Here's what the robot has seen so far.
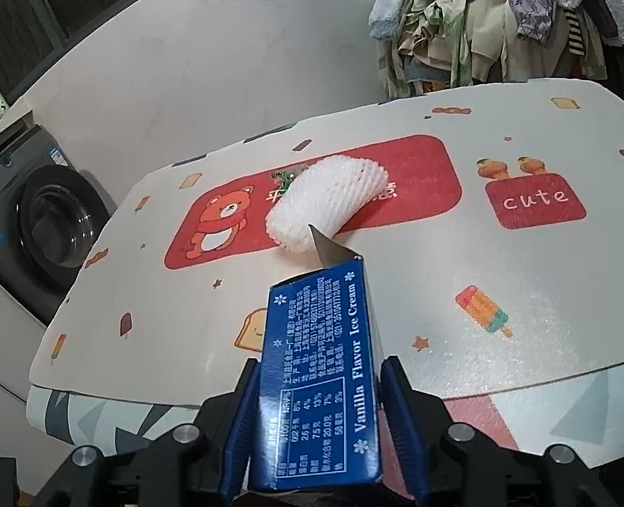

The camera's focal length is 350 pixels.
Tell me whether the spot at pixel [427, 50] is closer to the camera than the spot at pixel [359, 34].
yes

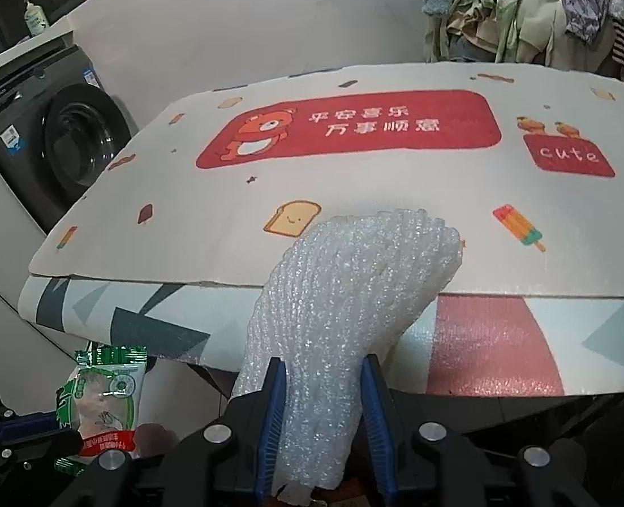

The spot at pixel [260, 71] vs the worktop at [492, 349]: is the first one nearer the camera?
no

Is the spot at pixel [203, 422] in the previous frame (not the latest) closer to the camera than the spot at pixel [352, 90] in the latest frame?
yes

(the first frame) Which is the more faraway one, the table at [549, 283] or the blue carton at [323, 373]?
the table

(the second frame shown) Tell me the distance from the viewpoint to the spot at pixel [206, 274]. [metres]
0.282 meters

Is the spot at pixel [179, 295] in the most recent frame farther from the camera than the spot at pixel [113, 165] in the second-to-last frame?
no

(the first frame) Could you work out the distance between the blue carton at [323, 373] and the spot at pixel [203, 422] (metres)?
0.038 meters

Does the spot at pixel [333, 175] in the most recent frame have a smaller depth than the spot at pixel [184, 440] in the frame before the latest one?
no

